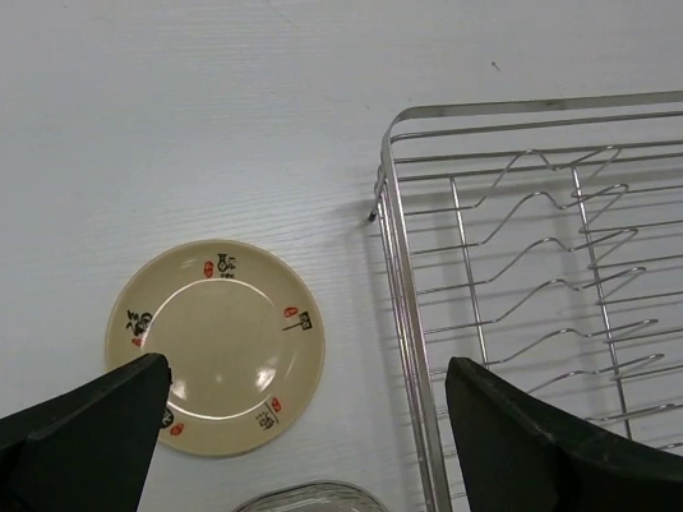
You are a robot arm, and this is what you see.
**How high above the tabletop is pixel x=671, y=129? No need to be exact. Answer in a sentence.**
Pixel x=671, y=129 is 0 in above the tabletop.

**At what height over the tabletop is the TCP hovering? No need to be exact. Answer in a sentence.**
The tool tip's height over the tabletop is 9 in.

